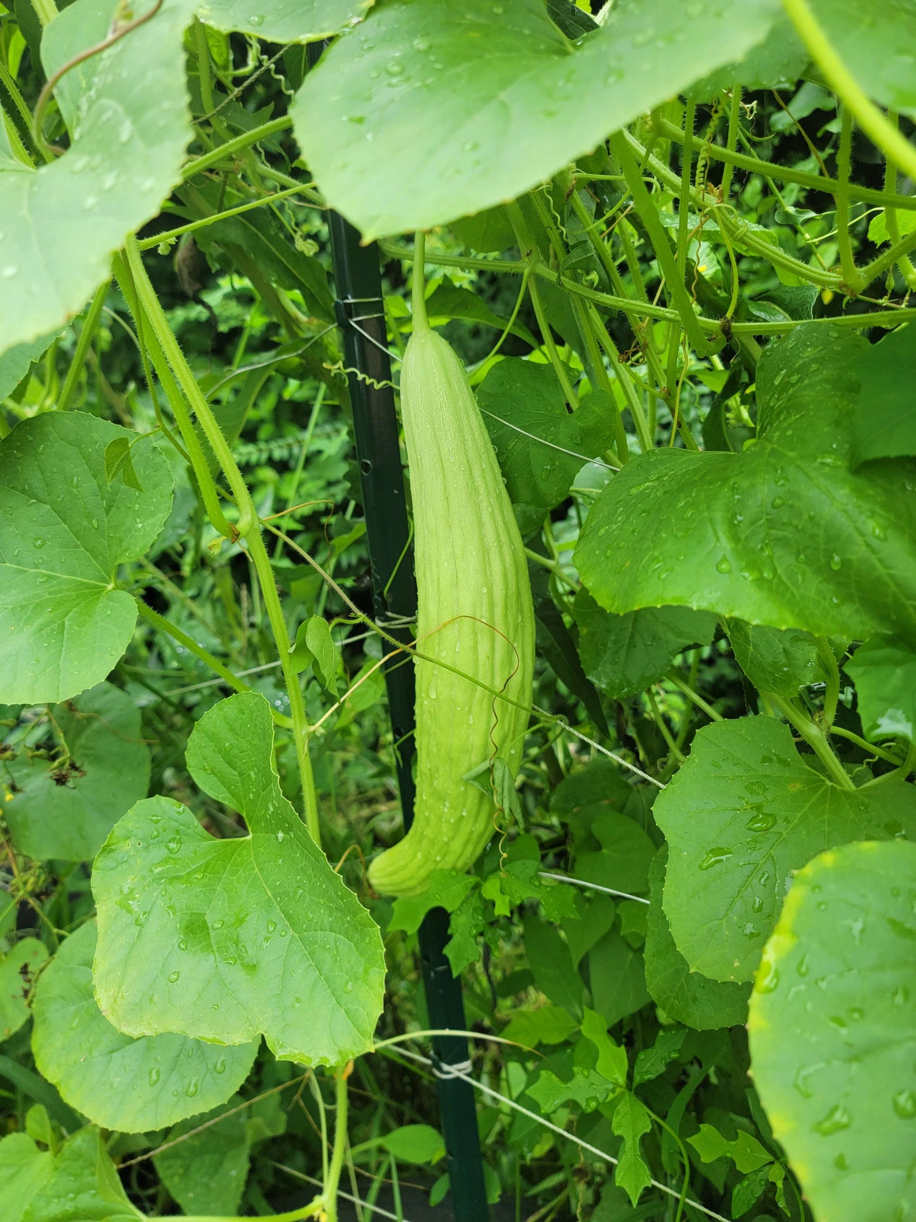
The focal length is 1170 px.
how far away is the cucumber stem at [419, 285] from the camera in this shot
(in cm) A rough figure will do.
66 cm.
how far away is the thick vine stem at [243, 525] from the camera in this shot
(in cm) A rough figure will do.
63 cm.
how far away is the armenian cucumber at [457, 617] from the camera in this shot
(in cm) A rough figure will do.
64 cm.
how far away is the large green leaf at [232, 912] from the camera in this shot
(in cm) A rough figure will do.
60 cm.
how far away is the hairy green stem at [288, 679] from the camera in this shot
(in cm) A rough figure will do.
64 cm.
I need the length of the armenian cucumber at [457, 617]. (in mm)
310 mm.
